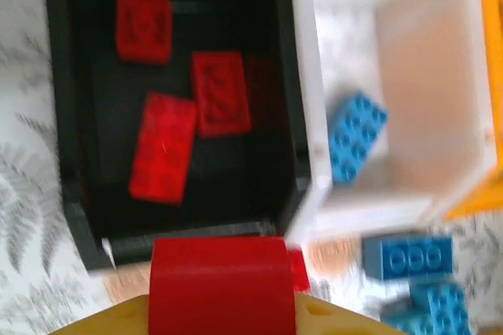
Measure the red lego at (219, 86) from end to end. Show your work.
True size: about 5.4 cm
Endpoints: (215, 52), (225, 135)
Apparent size = sqrt((225 - 215)^2 + (135 - 52)^2) = 84 px
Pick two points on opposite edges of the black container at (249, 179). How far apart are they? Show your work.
True size: about 11.7 cm
Endpoints: (56, 117), (301, 97)
Apparent size = sqrt((301 - 56)^2 + (117 - 97)^2) = 246 px
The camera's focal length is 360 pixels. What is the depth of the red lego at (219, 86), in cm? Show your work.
Depth = focal length * true size / apparent size = 360 * 5.4 / 84 = 23.1 cm
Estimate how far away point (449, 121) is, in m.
0.224
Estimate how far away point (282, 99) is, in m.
0.182
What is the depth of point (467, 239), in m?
0.300
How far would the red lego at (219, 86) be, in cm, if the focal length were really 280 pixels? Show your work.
Depth = focal length * true size / apparent size = 280 * 5.4 / 84 = 18.0 cm
